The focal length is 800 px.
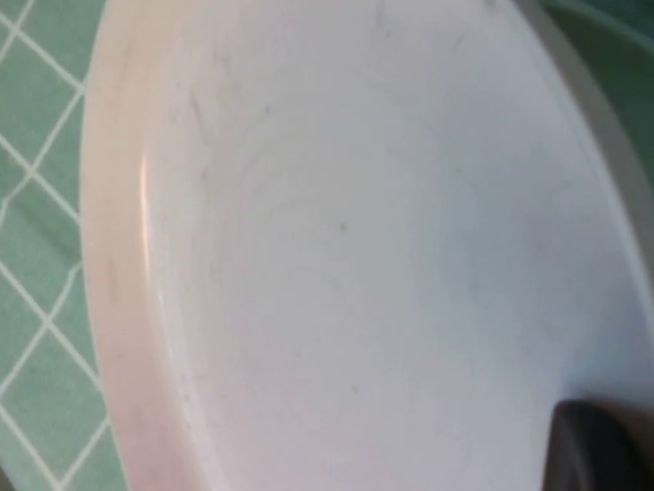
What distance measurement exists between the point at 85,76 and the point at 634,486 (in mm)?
280

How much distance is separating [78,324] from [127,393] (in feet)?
0.235

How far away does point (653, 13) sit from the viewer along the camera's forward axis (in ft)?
0.740

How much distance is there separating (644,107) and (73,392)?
0.223m

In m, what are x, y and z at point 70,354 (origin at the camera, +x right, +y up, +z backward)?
(-0.099, -0.042, -0.309)

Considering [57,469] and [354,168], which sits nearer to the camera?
[354,168]

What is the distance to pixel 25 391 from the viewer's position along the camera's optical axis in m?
0.318

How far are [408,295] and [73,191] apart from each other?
18.8 centimetres

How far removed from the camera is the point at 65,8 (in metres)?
0.327

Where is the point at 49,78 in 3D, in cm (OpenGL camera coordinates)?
(-11.4, 6.9, -32.8)

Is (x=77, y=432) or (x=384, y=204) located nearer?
(x=384, y=204)

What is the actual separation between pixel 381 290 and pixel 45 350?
18.6 centimetres

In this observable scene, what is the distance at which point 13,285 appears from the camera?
1.071 feet

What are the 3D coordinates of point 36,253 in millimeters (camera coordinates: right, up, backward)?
(-118, -3, -323)

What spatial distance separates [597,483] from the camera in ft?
0.293

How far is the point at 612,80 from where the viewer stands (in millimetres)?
224

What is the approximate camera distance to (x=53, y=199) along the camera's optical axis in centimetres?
32.1

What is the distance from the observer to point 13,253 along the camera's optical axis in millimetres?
328

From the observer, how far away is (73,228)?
31.5 cm

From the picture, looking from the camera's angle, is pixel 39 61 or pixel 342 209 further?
pixel 39 61

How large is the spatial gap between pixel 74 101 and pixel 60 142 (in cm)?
1.8
